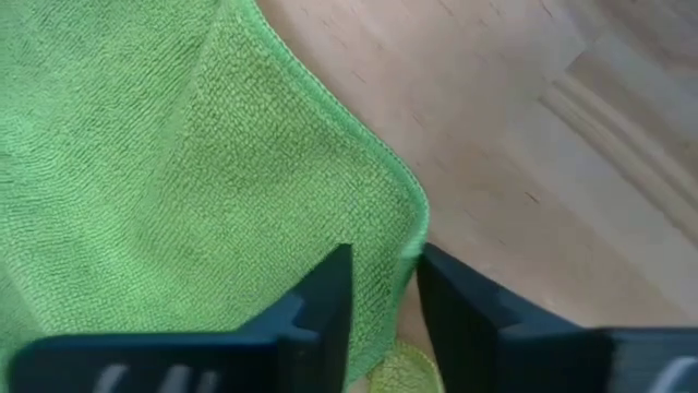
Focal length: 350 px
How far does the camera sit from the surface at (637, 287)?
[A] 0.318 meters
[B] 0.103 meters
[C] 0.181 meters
[B] 0.103 meters
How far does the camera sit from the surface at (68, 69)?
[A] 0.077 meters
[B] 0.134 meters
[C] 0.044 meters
[B] 0.134 meters
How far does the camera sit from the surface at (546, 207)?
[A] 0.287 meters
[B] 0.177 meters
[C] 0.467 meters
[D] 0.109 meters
[D] 0.109 meters
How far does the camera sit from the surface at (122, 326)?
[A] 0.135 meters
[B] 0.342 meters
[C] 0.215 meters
[A] 0.135 meters
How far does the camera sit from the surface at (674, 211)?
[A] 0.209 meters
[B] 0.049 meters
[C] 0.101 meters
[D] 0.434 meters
[C] 0.101 meters
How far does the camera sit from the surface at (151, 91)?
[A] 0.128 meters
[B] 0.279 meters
[A] 0.128 meters
